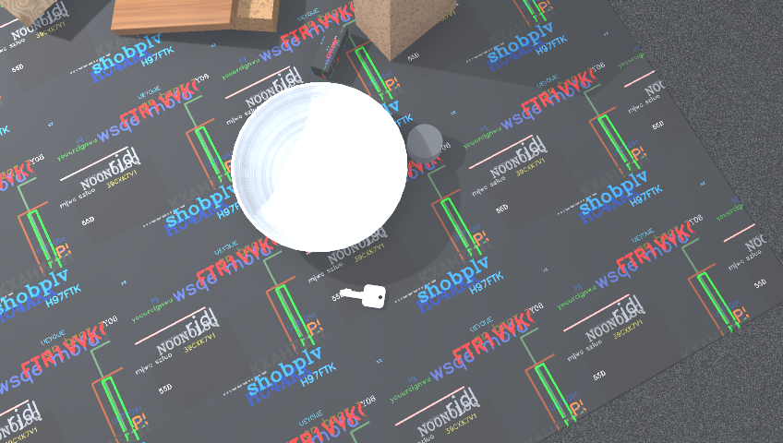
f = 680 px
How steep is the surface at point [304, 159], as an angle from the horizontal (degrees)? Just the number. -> 0
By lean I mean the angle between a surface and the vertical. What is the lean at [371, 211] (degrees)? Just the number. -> 46
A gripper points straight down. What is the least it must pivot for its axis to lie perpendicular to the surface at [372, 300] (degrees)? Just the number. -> 0
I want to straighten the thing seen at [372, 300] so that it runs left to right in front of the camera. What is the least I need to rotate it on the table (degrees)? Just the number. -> 8
